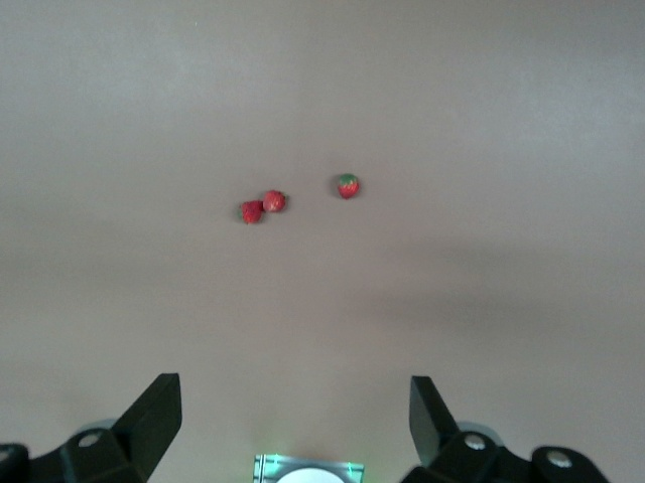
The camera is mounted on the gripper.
real distance the surface at [408, 277] to the surface at [272, 255]: 0.21 metres
camera distance the surface at [408, 277] minus the surface at [188, 59]: 0.08 metres
depth at the surface at [272, 255]: 0.59 metres
the surface at [191, 411] depth beyond the surface at [588, 158]: 0.11 metres
Distance (the surface at [191, 411], the surface at [188, 59]): 0.55 metres
est. distance the surface at [588, 158] to the surface at [276, 383]: 0.59 metres
the surface at [276, 383] distance from lens: 0.65 metres
depth of the surface at [51, 237]: 0.58 metres
